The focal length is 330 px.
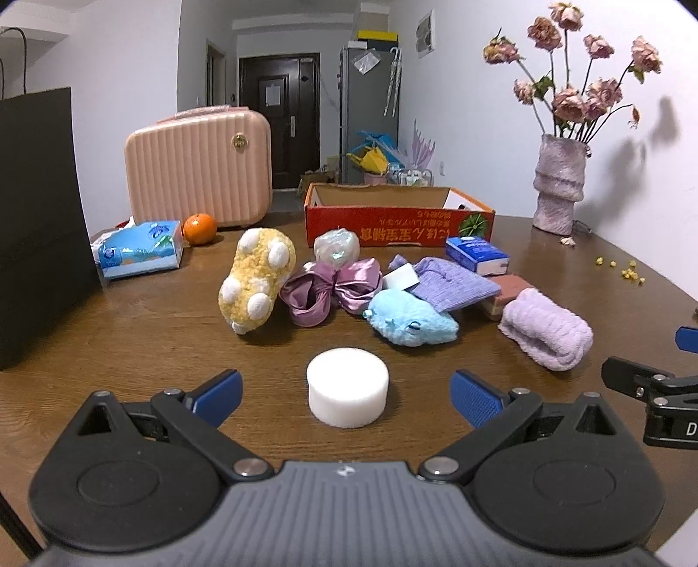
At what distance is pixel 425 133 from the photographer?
215.7cm

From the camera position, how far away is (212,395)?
108mm

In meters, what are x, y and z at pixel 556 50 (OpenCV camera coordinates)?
(0.706, -0.814, 0.695)

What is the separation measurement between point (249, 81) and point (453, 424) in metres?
5.03

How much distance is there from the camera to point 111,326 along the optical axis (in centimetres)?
32.0

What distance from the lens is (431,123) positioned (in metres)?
2.02

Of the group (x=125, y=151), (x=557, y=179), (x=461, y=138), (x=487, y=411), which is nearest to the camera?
(x=487, y=411)

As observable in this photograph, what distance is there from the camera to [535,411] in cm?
8.0

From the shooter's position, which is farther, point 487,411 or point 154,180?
point 154,180

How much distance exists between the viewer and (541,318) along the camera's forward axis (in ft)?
0.87

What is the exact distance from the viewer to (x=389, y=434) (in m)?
0.21

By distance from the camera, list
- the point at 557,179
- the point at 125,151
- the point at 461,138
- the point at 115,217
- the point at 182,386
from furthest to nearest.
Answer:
1. the point at 115,217
2. the point at 461,138
3. the point at 557,179
4. the point at 125,151
5. the point at 182,386

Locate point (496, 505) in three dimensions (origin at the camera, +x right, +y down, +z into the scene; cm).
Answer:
(2.7, 3.8, 4.5)

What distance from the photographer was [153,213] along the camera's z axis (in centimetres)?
57.0

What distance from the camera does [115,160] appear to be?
2.23 m

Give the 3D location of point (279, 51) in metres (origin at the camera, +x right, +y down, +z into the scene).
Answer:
(-0.962, -3.432, 3.652)

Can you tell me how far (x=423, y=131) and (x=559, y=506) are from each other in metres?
2.53

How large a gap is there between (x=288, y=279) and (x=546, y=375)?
0.28 meters

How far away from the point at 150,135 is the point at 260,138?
0.736 feet

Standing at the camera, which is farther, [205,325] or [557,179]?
[557,179]

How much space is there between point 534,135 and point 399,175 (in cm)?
115.2

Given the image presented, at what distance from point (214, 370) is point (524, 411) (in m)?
0.26

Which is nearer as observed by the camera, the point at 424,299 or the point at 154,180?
the point at 424,299
